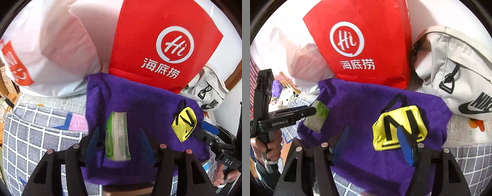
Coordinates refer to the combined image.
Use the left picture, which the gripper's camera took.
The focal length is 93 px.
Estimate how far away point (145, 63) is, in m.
0.174
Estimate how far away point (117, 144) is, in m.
0.118
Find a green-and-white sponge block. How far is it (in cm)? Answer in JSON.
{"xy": [117, 137], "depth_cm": 12.3}
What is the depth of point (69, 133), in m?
0.157
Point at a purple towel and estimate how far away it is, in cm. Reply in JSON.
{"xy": [136, 105], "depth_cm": 21.8}
